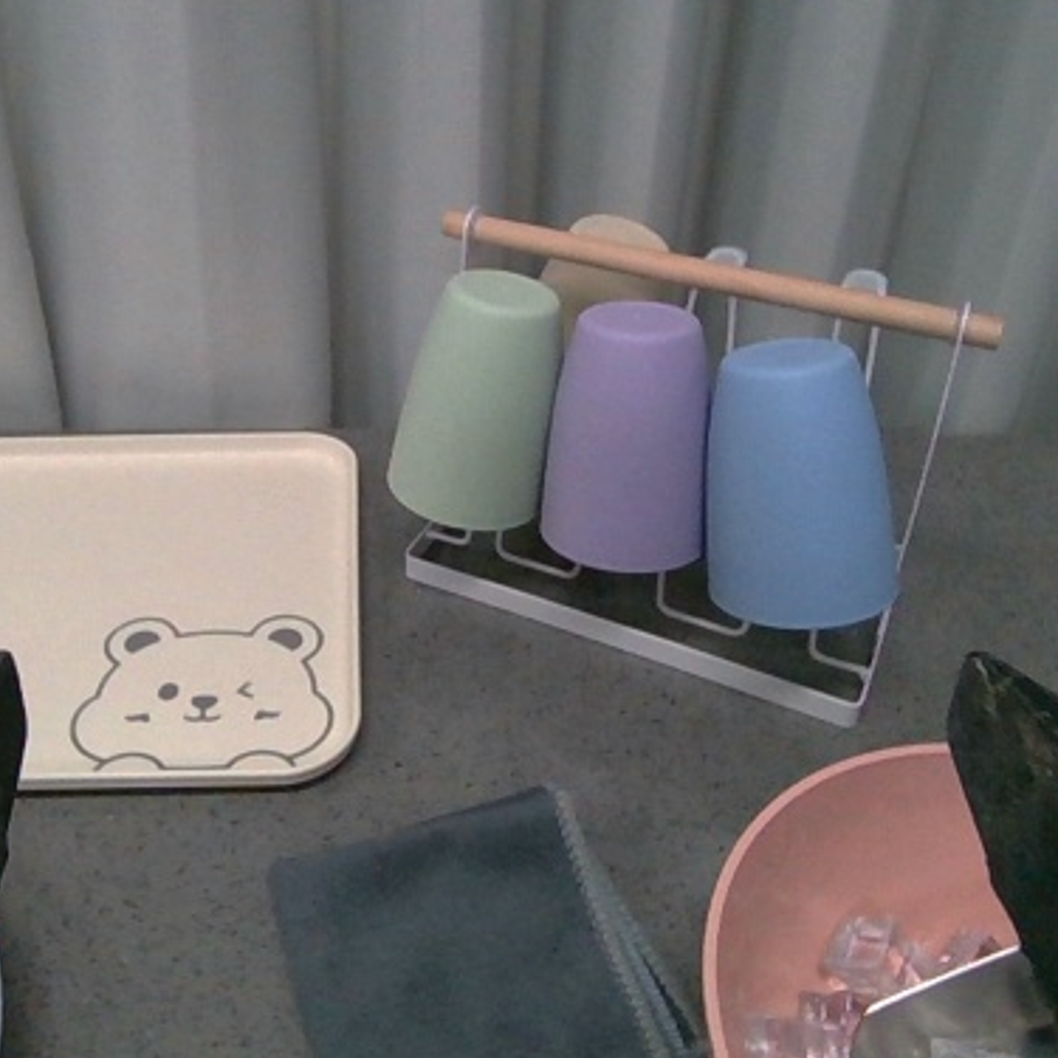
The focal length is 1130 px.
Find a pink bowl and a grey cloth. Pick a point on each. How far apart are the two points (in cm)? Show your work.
Pink bowl: at (853, 923), depth ≈ 36.7 cm
Grey cloth: at (475, 952), depth ≈ 39.5 cm
Gap across the image ≈ 12.4 cm
Depth gap = 39.5 − 36.7 = 2.8 cm
Distance = √(gap across the image² + depth gap²) = √(12.4² + 2.8²) = 12.7 cm
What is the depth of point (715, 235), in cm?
71.6
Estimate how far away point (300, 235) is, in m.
0.674
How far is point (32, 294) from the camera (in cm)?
68.4
